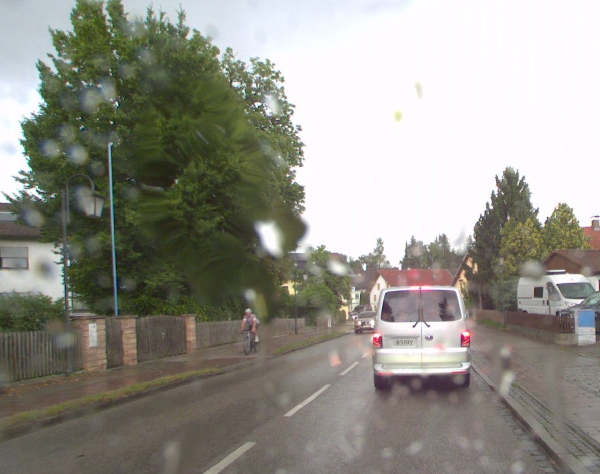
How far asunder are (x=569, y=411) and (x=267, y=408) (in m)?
4.52

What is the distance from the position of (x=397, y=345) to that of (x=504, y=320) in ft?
71.2

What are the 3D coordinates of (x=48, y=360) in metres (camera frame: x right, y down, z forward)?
(-5.42, 2.81, 12.12)

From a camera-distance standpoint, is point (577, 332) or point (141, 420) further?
point (577, 332)

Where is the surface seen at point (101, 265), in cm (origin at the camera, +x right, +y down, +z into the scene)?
(-610, 105, 1749)

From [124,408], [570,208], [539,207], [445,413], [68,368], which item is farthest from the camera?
[539,207]

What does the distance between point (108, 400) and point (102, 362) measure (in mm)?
5298

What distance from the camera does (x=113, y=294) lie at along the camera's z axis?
19.2 meters

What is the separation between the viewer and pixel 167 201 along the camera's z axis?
57.5ft

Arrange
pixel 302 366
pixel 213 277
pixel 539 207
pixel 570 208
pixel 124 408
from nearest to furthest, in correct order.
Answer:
pixel 124 408
pixel 302 366
pixel 213 277
pixel 570 208
pixel 539 207

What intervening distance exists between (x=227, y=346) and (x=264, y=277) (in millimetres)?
5886

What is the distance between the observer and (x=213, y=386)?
10534 mm

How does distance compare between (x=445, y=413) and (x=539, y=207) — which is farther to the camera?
(x=539, y=207)

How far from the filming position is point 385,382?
836 cm

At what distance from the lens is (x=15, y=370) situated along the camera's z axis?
11190 millimetres

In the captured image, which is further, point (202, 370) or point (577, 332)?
point (577, 332)

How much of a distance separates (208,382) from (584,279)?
1743cm

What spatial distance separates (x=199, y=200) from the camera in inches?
726

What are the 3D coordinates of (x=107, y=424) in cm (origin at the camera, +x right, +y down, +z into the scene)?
(-263, 265, 738)

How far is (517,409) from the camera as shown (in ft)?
20.2

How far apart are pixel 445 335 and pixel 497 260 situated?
2513 centimetres

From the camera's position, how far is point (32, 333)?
11.9 meters

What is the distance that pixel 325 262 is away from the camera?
56.6m
